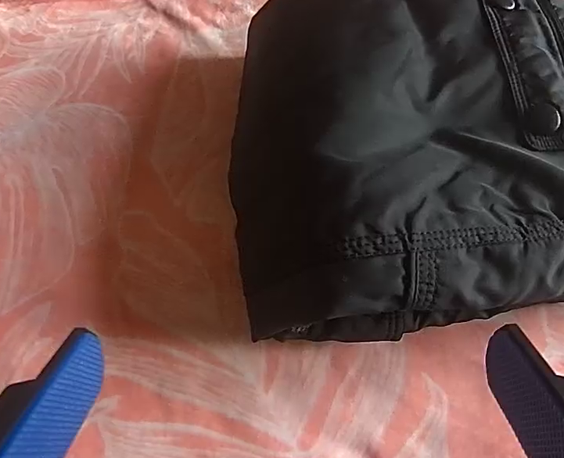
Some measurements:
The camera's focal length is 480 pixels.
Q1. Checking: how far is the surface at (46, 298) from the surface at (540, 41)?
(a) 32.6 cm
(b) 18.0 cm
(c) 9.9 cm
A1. a

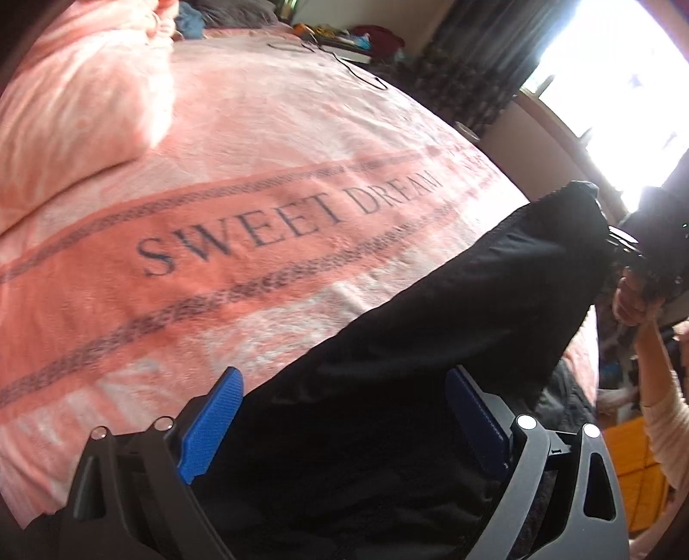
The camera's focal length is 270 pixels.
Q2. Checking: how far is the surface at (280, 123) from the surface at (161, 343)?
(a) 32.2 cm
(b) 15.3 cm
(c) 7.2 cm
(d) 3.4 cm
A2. a

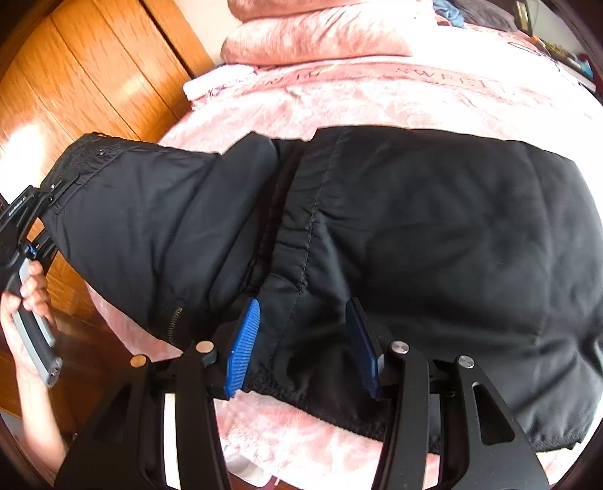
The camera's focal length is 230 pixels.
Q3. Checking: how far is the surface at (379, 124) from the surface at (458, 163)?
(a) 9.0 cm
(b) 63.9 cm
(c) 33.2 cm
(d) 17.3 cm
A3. d

